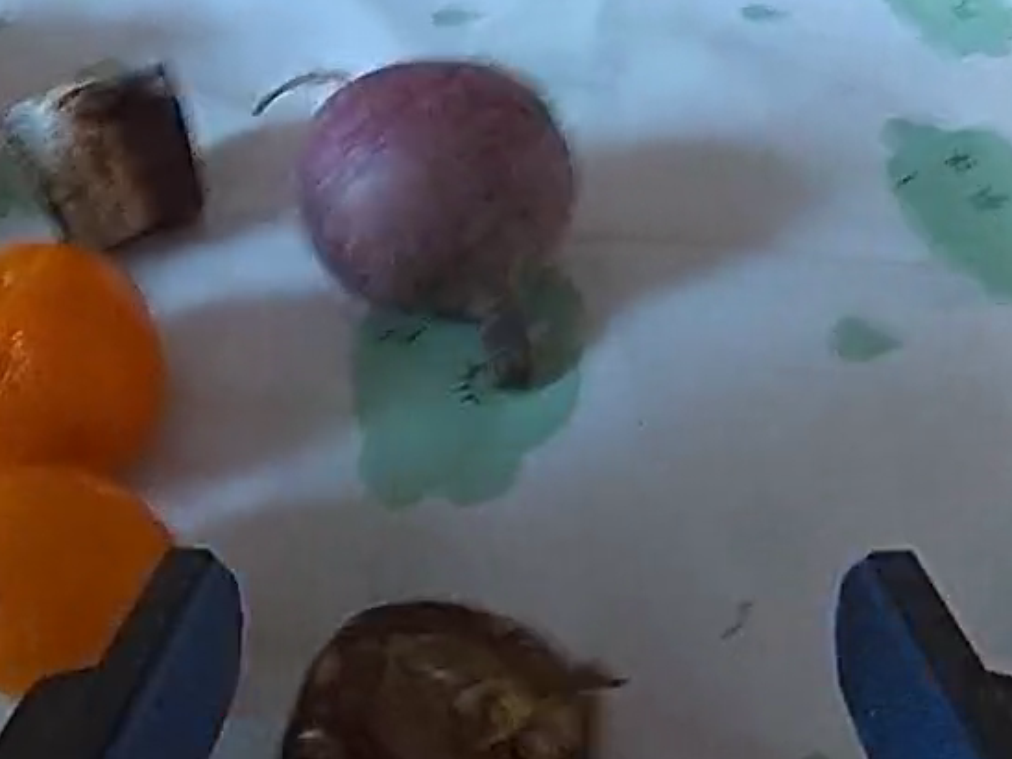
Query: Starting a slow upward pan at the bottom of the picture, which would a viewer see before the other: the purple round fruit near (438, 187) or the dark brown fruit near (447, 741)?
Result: the dark brown fruit
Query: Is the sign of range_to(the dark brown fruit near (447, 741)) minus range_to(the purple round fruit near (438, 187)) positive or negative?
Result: negative
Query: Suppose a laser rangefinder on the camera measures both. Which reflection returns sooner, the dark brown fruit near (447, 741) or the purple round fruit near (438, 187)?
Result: the dark brown fruit
